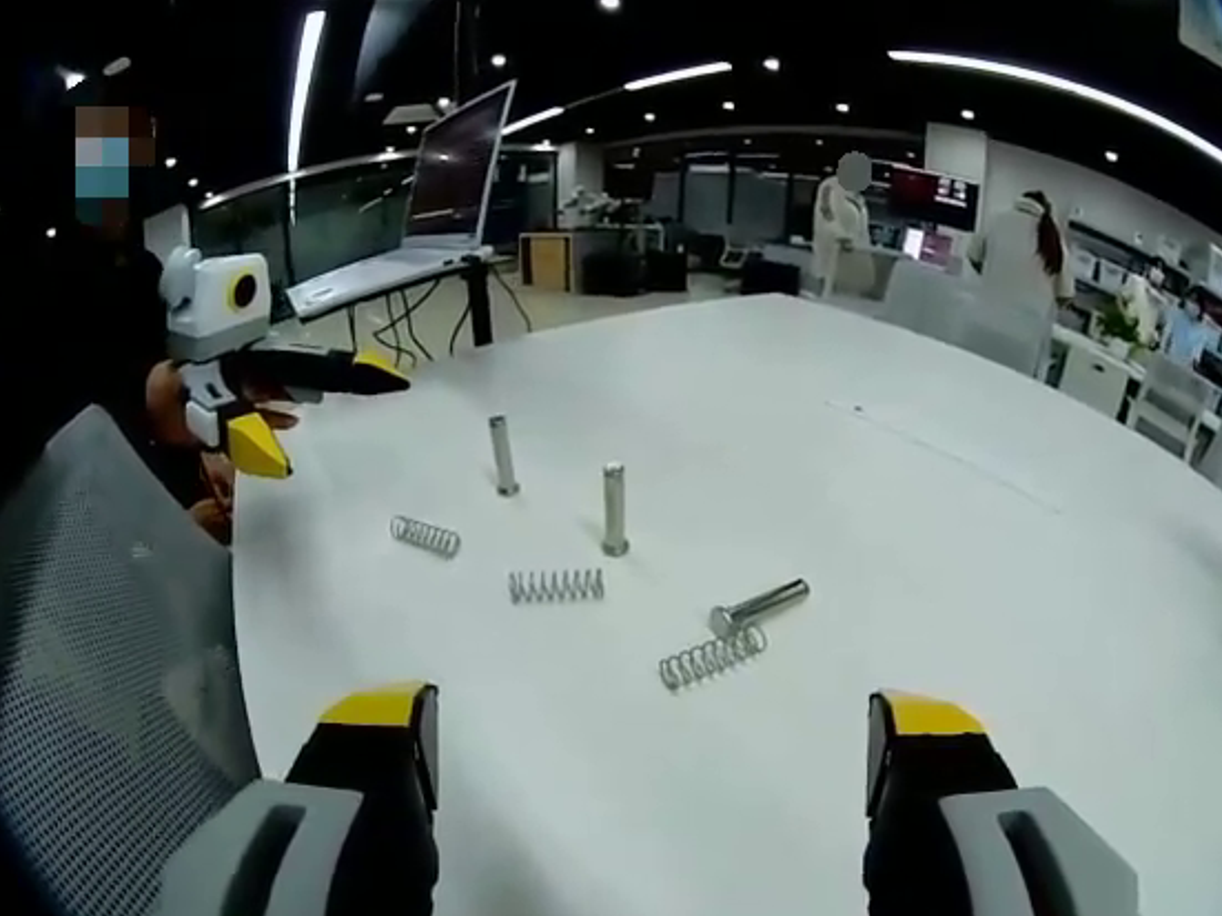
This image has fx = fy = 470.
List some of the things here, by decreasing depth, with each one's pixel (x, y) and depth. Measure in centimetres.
white chair: [732, 256]; 518.6 cm
wooden cabinet: [544, 258]; 502.6 cm
wall-mounted screen: [914, 194]; 242.9 cm
silver laptop: [446, 211]; 55.8 cm
silver metal pin: [506, 480]; 32.8 cm
metal spring: [422, 535]; 29.0 cm
silver metal pin: [615, 544]; 28.0 cm
metal spring: [551, 586]; 25.6 cm
silver metal pin: [724, 619]; 22.8 cm
metal spring: [706, 659]; 21.9 cm

